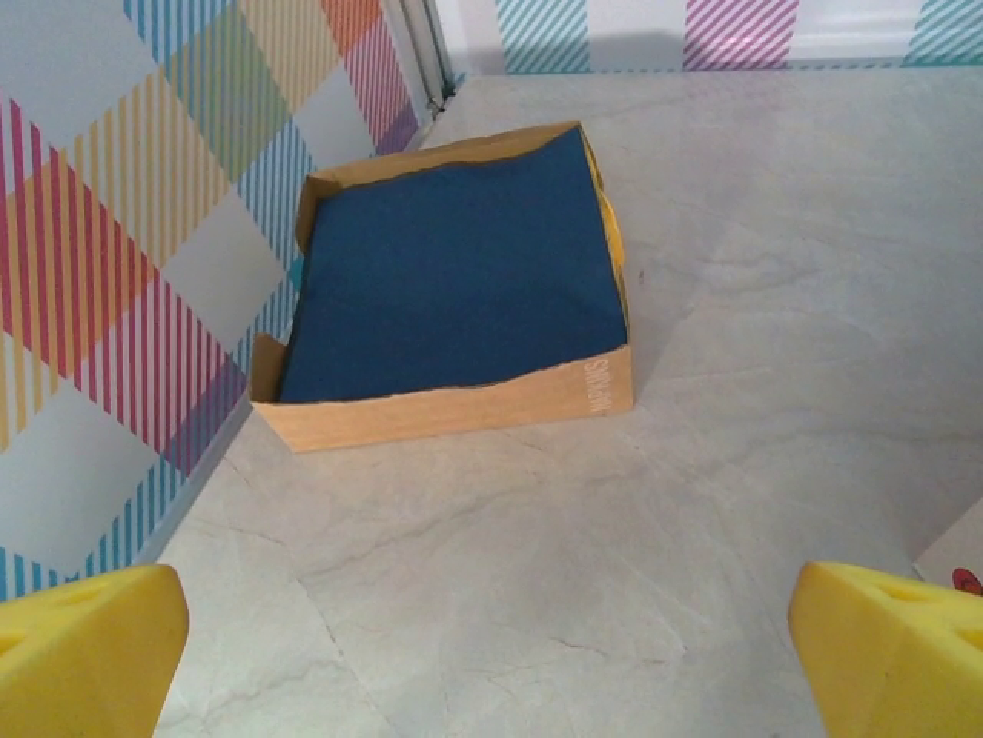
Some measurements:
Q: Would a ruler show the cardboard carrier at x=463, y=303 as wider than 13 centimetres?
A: Yes.
